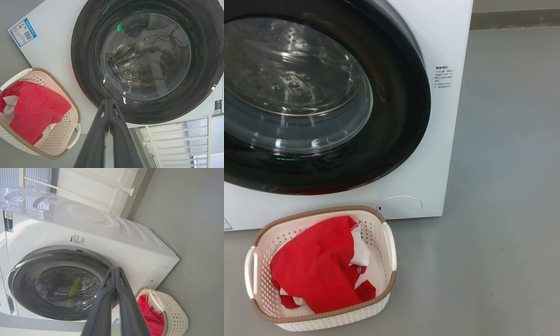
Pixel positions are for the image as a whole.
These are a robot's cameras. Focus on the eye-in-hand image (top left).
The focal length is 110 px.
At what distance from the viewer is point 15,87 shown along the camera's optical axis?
34.1 centimetres

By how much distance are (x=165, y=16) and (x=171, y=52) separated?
0.110m

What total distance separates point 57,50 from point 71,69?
0.081 m

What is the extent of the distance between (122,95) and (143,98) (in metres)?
0.083

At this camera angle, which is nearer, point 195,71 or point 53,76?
point 195,71

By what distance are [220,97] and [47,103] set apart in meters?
0.580

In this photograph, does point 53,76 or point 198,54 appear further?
point 53,76

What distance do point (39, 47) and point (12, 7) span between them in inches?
8.67

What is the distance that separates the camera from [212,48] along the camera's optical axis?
28.7 centimetres

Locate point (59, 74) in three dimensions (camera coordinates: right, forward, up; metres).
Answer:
(-0.207, 0.448, 0.039)

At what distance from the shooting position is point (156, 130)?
1567mm

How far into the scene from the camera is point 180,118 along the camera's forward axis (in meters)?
0.457

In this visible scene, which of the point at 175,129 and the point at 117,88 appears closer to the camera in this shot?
the point at 117,88

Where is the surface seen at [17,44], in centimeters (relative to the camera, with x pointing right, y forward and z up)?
(-35.8, 41.9, 15.1)

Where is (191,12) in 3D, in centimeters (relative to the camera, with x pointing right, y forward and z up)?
(19.6, 26.9, 17.7)

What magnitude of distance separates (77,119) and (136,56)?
34.6cm

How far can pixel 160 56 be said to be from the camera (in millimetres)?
375

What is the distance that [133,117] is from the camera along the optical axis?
440 mm

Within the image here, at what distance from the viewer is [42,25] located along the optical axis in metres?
0.366

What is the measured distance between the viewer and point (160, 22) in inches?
12.57

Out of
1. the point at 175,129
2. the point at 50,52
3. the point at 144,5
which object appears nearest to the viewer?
the point at 144,5

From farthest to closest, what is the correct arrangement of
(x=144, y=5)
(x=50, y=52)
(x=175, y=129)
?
(x=175, y=129) → (x=50, y=52) → (x=144, y=5)

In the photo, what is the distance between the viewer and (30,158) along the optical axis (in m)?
0.384
